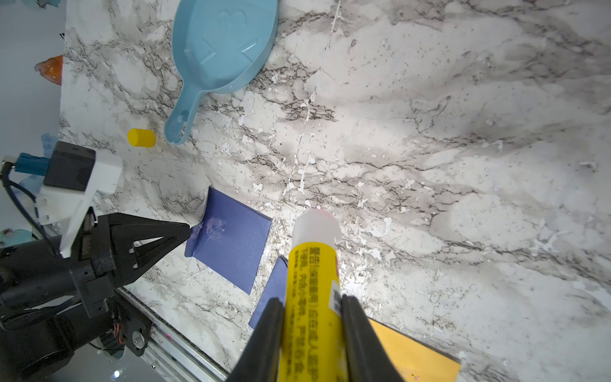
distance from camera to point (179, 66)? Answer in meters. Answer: about 0.281 meters
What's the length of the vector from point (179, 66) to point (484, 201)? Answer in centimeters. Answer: about 37.9 centimeters
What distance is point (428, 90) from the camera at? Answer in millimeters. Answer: about 206 millimeters
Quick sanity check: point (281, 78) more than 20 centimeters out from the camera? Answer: yes
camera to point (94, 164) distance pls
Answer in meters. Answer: about 0.174 meters
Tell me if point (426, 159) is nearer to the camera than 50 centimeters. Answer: yes
